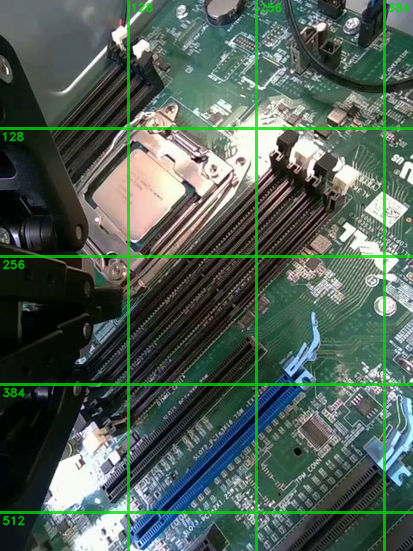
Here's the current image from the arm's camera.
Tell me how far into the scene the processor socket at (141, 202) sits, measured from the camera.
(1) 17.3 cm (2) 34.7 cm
1
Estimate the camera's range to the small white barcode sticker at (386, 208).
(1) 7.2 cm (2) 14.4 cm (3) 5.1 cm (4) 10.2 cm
2
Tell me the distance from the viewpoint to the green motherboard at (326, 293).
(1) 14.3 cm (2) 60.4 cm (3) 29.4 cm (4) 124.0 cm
1
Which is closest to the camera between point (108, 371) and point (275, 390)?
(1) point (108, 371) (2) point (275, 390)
2
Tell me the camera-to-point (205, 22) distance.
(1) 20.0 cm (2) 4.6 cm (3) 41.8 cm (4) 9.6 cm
1
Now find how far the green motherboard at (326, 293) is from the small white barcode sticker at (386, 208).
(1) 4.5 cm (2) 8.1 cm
1
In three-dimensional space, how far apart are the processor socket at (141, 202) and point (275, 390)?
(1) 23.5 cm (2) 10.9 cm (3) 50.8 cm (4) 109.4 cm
2
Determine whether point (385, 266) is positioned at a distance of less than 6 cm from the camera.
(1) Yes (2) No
2
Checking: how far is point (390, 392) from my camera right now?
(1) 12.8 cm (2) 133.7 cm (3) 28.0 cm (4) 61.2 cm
1
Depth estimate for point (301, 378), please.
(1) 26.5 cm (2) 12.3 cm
2
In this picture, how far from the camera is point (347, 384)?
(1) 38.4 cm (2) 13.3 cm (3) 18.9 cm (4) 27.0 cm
2
